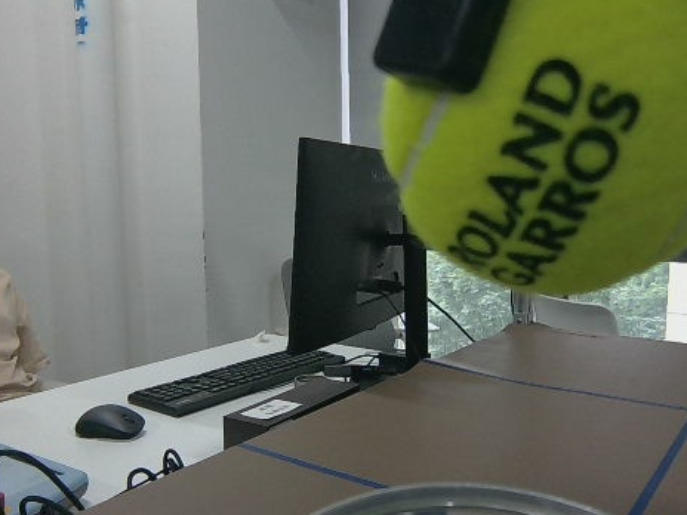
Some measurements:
(1) How far from the camera would you say point <419, 426> is? A rough figure will do. Write numbers in words.
Solution: Seventy-nine centimetres.
(2) need distance point <539, 21> to point <526, 410>
A rough figure will do. Write numbers in words.
Solution: Seventy-eight centimetres.
(3) Could you estimate how far point <119, 284> is from the camera? A rough figure will do. Write numbers in words.
Solution: Two hundred forty-five centimetres.
(4) So which is further, point <581, 336> or point <539, 21>?
Solution: Point <581, 336>.
(5) So how far away from us is point <27, 367> in this picture? A rough figure will do. Write numbers in words.
Solution: One hundred seventy-seven centimetres.
(6) What's the as-the-crow-flies distance from point <644, 230> to point <419, 426>? A rough figure will do. Write numbers in words.
Solution: Sixty-nine centimetres.
(7) Guess how far point <526, 410> is from the lens. A rough figure will do. Write numbers in words.
Solution: Eighty-four centimetres.
